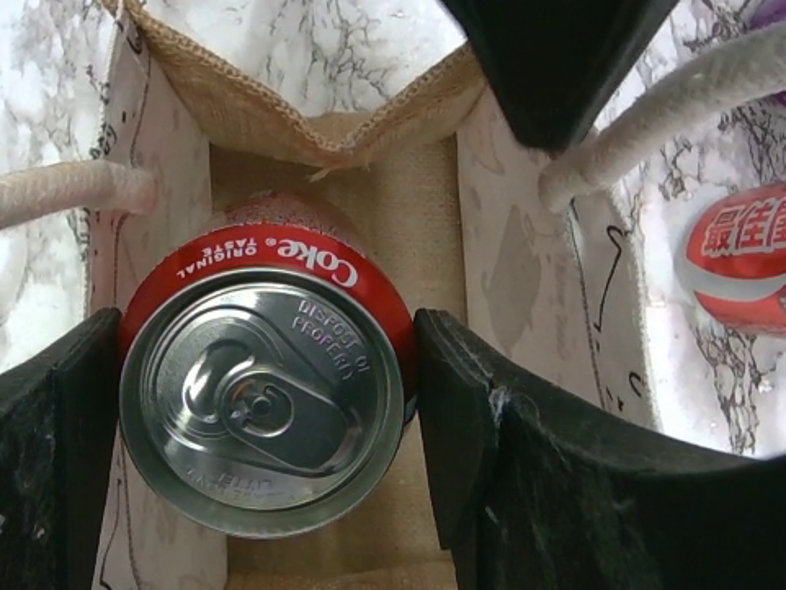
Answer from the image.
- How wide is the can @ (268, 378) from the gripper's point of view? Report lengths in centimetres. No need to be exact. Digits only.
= 6
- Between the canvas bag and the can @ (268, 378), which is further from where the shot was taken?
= canvas bag
